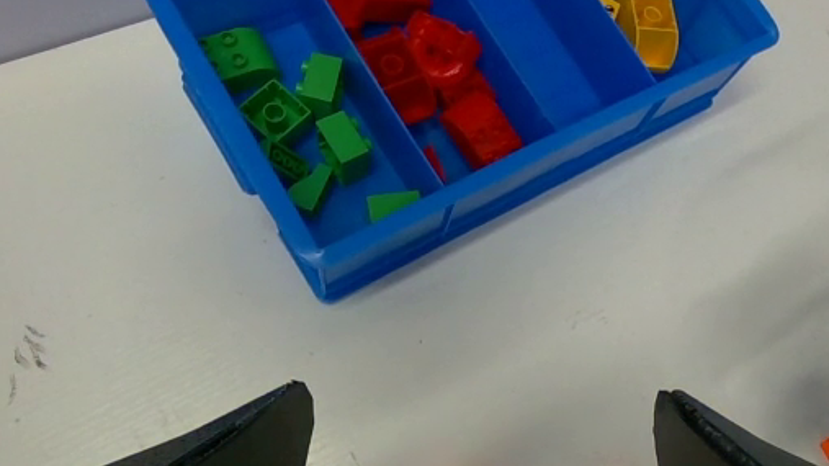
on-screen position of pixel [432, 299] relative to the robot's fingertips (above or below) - above
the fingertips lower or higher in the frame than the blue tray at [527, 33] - lower
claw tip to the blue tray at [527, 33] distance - 0.40 m
